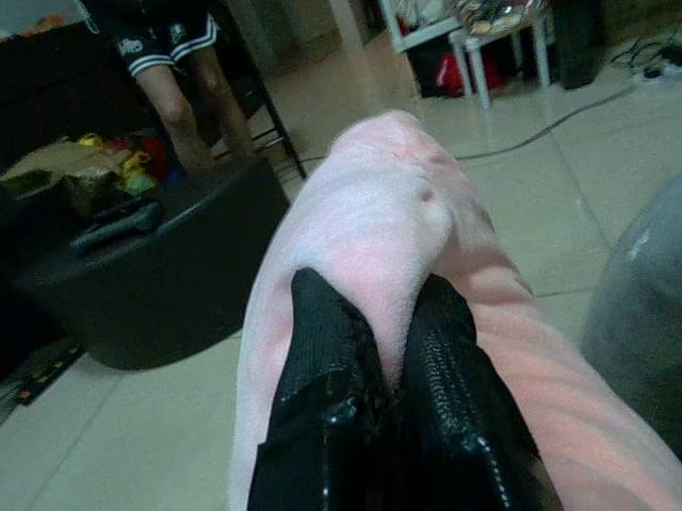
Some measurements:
> is the surface at x=146, y=201 more distant from the lens than the surface at x=424, y=254
Reply YES or NO.
YES
> Need depth of the surface at x=422, y=351 from the camera.
6.5 cm
> Kindly provide the distance between the surface at x=424, y=254 and the surface at x=209, y=94.
137.8 cm
> how far the surface at x=422, y=351 from the surface at x=146, y=201
97.6 cm
> Give me the depth of the surface at x=554, y=290.
78.2 cm
> The surface at x=62, y=307 further away than the surface at x=209, y=94? Reply YES or NO.
NO
> Based on this photo, what's the distance between the surface at x=62, y=307 and the surface at x=554, y=290?
101.4 cm
> How far back from the lens is the surface at x=54, y=390?
116.7 cm
